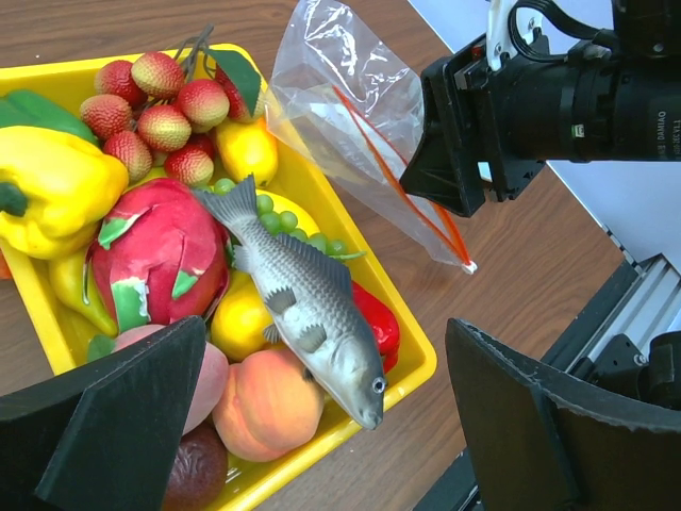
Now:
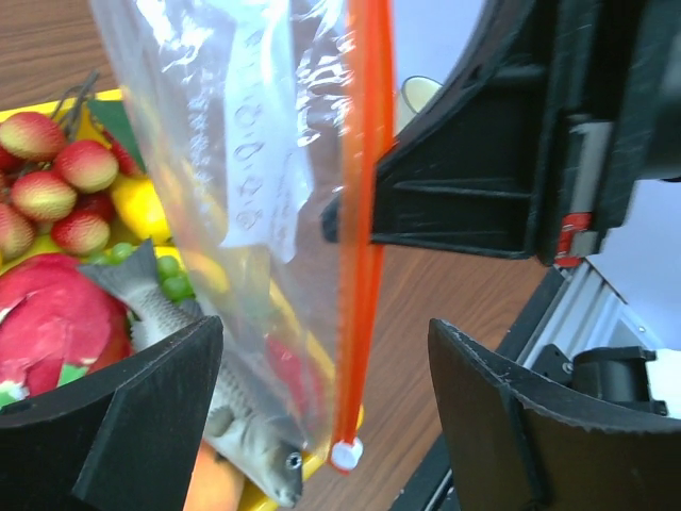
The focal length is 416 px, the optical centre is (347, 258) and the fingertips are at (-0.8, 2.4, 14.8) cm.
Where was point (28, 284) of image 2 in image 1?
[153, 198]
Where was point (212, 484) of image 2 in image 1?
[299, 398]
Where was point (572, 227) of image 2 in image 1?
out of view
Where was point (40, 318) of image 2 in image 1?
[162, 228]
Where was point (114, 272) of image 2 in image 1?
[220, 200]
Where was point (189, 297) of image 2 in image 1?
[283, 232]
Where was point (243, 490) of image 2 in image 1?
[322, 412]
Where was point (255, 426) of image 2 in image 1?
[346, 347]
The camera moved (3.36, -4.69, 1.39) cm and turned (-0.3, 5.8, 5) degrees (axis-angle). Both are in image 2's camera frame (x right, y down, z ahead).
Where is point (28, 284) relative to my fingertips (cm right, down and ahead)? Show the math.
Match in image 1: (153, 198)
Lens distortion: small
Corrected for the turn = (153, 198) rotated by (0.3, -5.8, -5) degrees = (94, 212)
Shift in y = 212 - 284 = -72 px
Pixels from centre = 212 - 258 = -46 px
Depth = (focal length * move down - pixels from centre * move ahead) / shift = (416 * (-4.69) - (-46) * 1.39) / (-72) = (-1951.04 - (-63.94)) / (-72) = -1887.1 / (-72) = 26.2 cm
Right of the camera: about -20.4 cm
Down from the camera: about 1.7 cm
From the fingertips = (right, down, depth) - fingertips = (-20.4, 1.7, 26.2) - (-0.8, 2.4, 14.8) = (-19.6, -0.7, 11.4) cm
Would the fingertips close on that exact spot? no
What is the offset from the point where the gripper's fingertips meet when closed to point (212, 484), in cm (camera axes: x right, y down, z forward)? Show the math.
Match in image 1: (299, 398)
Lens distortion: small
Corrected for the turn = (299, 398) rotated by (0.3, -5.8, -5) degrees = (268, 403)
Shift in y = 403 - 484 = -81 px
Pixels from centre = 403 - 258 = 145 px
Depth = (focal length * move down - pixels from centre * move ahead) / shift = (416 * (-4.69) - 145 * 1.39) / (-81) = (-1951.04 - 201.55) / (-81) = -2152.59 / (-81) = 26.6 cm
Right of the camera: about -8.7 cm
Down from the camera: about 14.7 cm
From the fingertips = (right, down, depth) - fingertips = (-8.7, 14.7, 26.6) - (-0.8, 2.4, 14.8) = (-7.9, 12.3, 11.8) cm
Would the fingertips close on that exact spot? no
